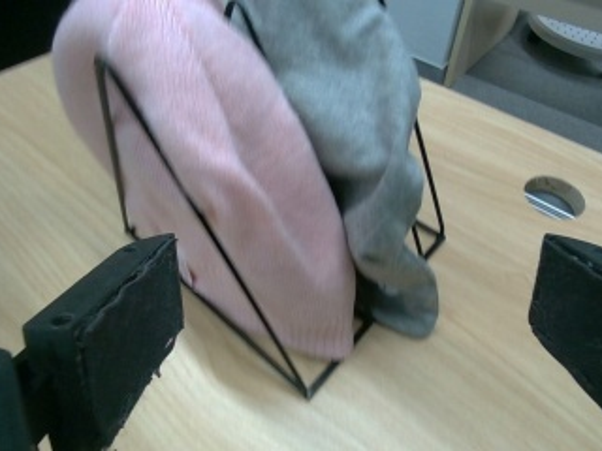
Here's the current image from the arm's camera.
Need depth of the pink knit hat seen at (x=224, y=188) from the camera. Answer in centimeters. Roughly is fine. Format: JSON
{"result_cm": 15}
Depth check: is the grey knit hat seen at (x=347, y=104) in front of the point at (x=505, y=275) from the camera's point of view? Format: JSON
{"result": true}
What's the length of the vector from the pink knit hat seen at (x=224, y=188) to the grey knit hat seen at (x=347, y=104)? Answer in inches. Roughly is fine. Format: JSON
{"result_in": 3}
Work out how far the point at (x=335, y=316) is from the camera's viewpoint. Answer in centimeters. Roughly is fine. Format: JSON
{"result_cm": 22}
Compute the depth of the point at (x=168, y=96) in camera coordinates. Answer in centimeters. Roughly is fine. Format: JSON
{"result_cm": 15}
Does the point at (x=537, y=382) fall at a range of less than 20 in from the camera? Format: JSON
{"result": true}
